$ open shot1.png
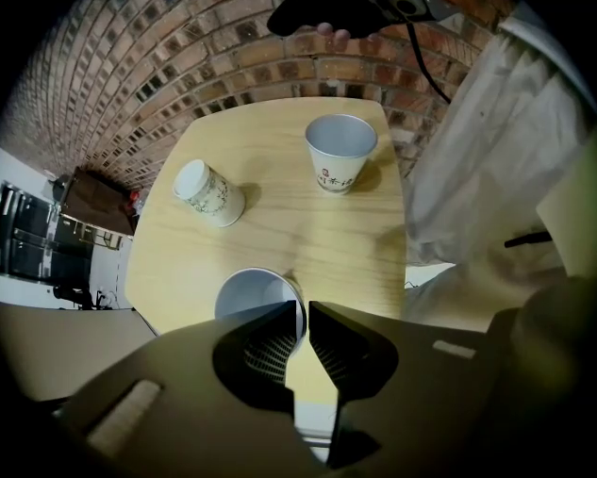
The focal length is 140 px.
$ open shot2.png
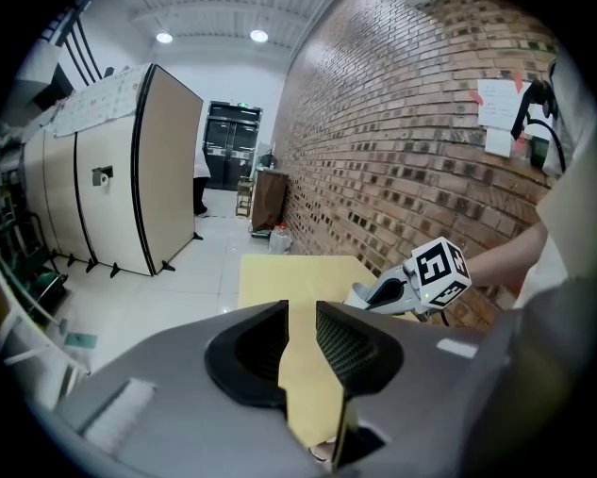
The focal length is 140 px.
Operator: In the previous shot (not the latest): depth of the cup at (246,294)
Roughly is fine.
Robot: Looks like 12 cm.
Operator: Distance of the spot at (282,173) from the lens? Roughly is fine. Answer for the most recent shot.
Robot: Roughly 176 cm.
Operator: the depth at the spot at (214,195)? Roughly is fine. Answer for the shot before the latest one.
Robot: 16 cm or so.
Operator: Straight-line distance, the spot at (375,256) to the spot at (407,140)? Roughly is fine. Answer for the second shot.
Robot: That's roughly 58 cm.
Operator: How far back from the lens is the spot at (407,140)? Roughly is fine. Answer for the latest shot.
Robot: Estimated at 46 cm.
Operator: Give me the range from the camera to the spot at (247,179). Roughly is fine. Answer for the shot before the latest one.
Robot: 23 cm.
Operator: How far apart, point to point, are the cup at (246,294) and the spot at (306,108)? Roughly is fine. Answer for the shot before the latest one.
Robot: About 39 cm, straight-line.
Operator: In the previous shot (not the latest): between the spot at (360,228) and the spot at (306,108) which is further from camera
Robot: The spot at (306,108) is the more distant one.
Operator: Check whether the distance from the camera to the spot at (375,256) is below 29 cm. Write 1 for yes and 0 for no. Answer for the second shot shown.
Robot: 0
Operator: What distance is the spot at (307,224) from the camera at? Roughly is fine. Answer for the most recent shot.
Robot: I'd estimate 139 cm.
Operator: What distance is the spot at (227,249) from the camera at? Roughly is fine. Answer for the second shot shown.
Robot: Depth: 182 cm.
